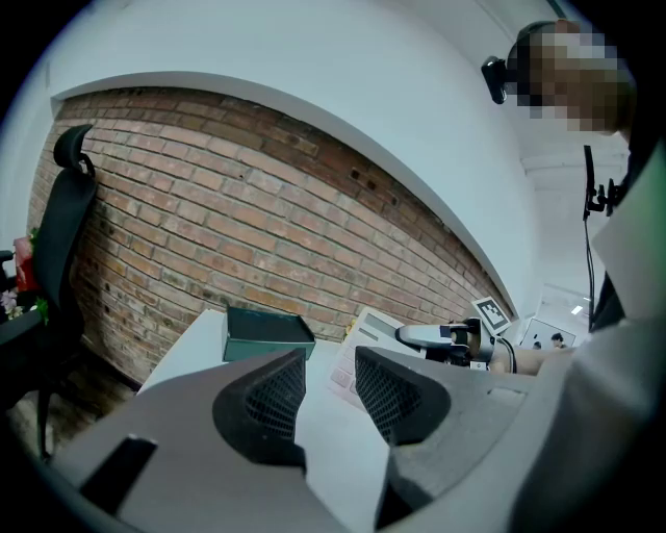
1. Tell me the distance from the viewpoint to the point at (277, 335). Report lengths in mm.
About 392 mm.
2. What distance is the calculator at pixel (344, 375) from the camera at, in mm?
About 154 mm.
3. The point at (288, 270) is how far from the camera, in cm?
About 52.6 cm.
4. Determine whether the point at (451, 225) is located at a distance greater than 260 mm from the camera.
Yes.
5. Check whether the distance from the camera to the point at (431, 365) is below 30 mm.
No.
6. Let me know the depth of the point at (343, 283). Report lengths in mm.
About 598 mm.
